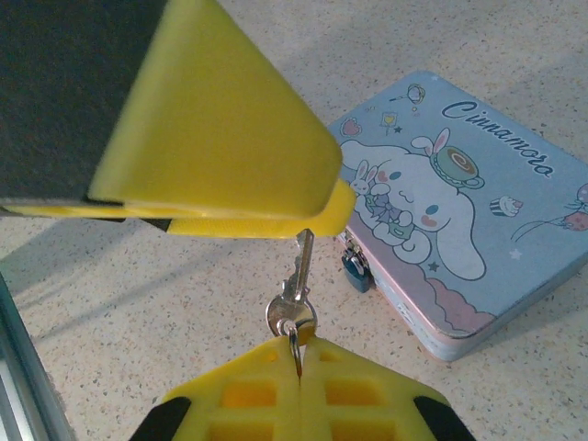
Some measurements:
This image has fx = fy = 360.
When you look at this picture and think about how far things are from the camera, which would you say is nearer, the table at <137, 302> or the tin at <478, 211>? tin
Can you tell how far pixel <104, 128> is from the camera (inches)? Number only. 2.0
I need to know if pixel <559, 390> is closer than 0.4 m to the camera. yes
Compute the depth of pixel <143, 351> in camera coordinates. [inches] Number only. 11.9
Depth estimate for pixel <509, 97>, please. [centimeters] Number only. 33.5
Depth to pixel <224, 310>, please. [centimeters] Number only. 30.2
